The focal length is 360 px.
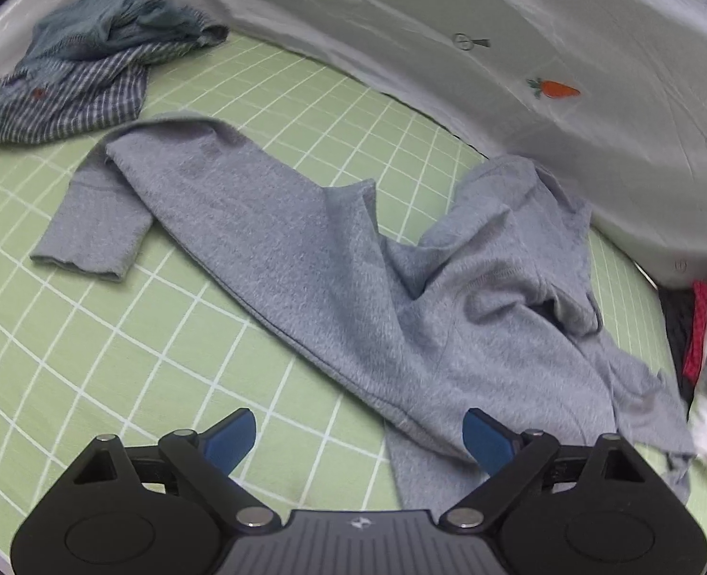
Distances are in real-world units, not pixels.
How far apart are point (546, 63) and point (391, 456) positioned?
0.504 m

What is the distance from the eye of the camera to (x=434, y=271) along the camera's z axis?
26.5 cm

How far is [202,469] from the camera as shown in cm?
7.1

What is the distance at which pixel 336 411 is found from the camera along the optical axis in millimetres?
221

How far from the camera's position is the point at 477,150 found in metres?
0.485

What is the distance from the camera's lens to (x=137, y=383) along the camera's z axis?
18.5 cm

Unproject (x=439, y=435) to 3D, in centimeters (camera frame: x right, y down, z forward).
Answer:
(5.7, 9.7, 21.6)

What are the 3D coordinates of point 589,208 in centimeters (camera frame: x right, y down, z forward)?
(37.2, -13.7, 46.7)

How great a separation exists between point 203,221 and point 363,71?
376 mm

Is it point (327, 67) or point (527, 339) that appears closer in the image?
point (527, 339)

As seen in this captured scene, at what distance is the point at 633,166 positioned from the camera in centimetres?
39.9

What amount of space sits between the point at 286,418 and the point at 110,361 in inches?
4.79

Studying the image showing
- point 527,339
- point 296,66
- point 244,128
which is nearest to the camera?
point 527,339

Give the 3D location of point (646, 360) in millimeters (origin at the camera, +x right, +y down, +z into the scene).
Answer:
(461, 99, 410)

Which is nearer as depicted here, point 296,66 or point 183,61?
point 183,61

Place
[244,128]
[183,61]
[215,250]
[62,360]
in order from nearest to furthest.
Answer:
[62,360] < [215,250] < [244,128] < [183,61]

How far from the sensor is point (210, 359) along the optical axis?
21.0 centimetres

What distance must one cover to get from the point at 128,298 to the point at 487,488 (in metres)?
0.237

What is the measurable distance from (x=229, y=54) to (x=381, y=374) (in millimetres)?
487

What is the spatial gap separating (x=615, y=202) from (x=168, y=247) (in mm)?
627

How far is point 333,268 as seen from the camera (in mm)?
258

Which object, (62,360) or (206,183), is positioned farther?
(206,183)

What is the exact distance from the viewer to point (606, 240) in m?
0.534
